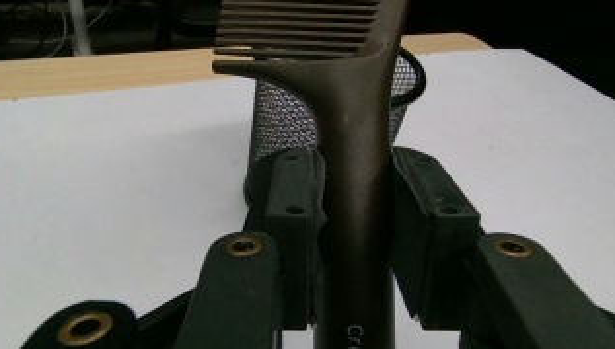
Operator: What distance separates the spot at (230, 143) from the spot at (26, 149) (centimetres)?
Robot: 12.4 centimetres
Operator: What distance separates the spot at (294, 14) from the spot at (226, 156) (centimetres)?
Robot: 18.5 centimetres
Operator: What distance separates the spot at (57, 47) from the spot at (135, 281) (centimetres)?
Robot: 166.1 centimetres
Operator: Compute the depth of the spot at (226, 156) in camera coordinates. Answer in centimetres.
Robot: 29.1 centimetres
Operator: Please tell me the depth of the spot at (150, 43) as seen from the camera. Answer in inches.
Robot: 67.7 inches
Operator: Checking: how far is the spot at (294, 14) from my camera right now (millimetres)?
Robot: 116 millimetres
